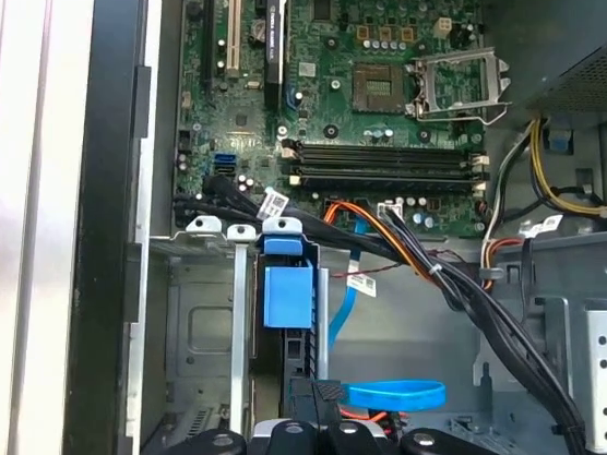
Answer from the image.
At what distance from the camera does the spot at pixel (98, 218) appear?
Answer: 16.7 centimetres.
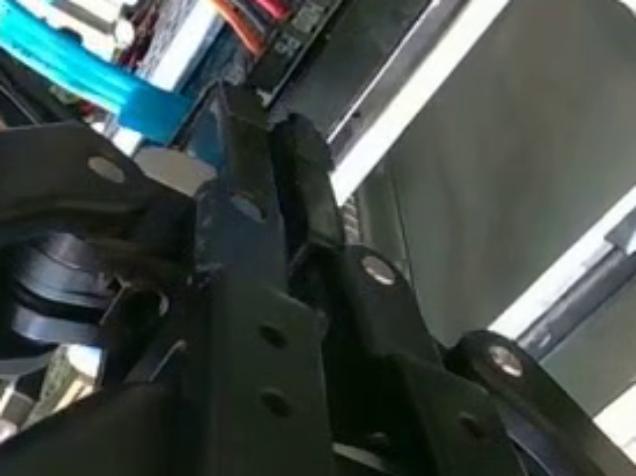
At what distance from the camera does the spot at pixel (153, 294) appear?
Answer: 11.5 centimetres.
